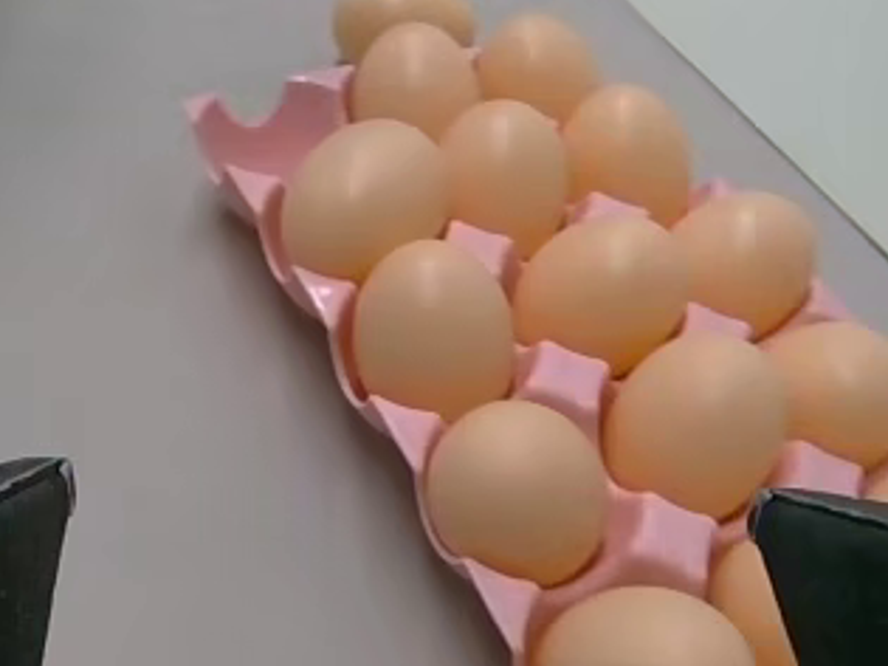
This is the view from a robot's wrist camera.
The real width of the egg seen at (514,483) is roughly 3.8 cm.
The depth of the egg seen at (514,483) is 22.8 cm.
